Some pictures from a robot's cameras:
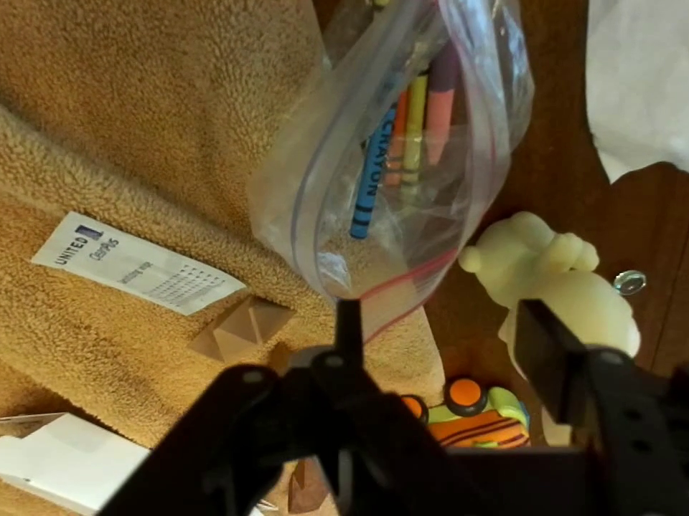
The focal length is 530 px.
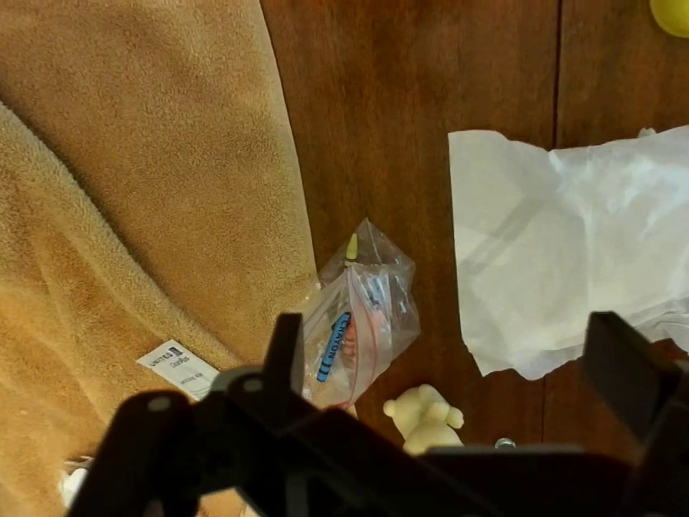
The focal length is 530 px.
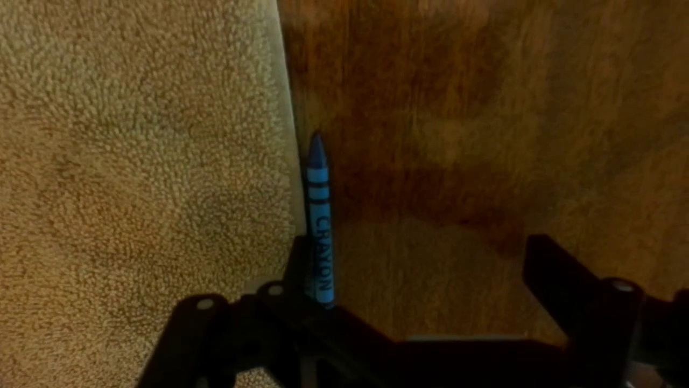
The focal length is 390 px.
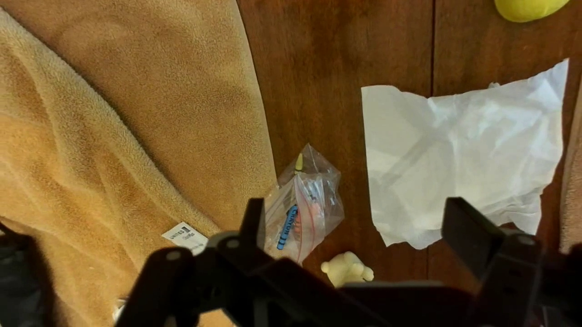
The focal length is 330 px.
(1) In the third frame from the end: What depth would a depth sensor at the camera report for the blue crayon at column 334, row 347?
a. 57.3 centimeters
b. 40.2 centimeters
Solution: b
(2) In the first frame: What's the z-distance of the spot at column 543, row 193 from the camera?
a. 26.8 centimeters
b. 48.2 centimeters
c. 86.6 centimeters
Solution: a
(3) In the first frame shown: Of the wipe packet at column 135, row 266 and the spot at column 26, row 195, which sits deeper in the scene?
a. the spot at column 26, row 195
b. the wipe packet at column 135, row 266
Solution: b
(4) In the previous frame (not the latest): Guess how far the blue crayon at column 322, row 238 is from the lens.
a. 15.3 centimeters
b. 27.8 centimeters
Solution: a
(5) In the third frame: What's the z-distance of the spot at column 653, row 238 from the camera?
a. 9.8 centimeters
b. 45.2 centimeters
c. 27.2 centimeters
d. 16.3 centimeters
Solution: d
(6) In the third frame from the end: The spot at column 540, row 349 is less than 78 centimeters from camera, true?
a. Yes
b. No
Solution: a
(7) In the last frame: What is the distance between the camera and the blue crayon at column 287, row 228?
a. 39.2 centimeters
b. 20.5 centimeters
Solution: a
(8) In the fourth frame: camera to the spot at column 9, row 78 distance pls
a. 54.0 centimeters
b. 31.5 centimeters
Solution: b
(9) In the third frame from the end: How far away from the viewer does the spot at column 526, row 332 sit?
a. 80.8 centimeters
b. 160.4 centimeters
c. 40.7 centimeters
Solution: c
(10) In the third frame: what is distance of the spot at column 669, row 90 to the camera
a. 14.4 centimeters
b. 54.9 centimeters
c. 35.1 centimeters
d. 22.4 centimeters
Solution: a
